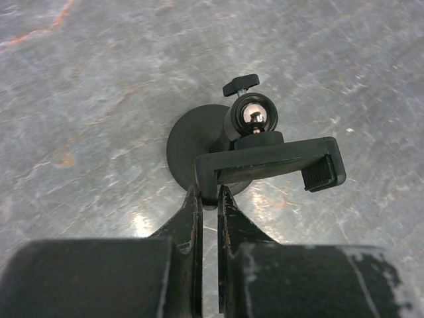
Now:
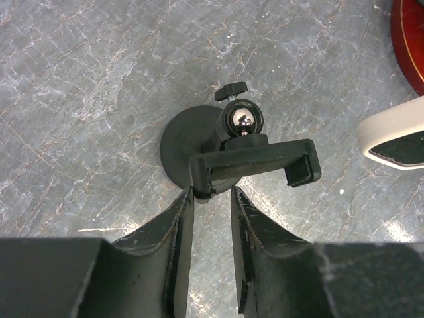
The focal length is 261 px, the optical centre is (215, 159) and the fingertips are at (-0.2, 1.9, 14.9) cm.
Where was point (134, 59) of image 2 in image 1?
[268, 72]
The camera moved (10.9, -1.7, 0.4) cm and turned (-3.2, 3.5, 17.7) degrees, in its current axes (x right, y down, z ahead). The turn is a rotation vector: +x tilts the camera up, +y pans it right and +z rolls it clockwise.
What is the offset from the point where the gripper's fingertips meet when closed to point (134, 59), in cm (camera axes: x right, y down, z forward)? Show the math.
Match in image 1: (268, 72)
Lens distortion: small
Without the rotation = (268, 72) rotated by (3.2, -3.5, -17.7) degrees = (221, 47)
Disparity in x = 221 - 134 = 87 px
Pixels from centre = 221 - 215 = 6 px
Depth = (focal length × move right - pixels from centre × move ahead) / disparity = (261 × 10.9 - 6 × 0.4) / 87 = (2844.9 - 2.4) / 87 = 2842.5 / 87 = 32.7 cm
Right of the camera ≈ -10.3 cm
Down from the camera ≈ -12.7 cm
From the fingertips = (right, down, depth) - fingertips = (-10.3, -12.7, 32.7) - (-0.2, 1.9, 14.9) = (-10.1, -14.6, 17.8) cm
Between the fingers? no
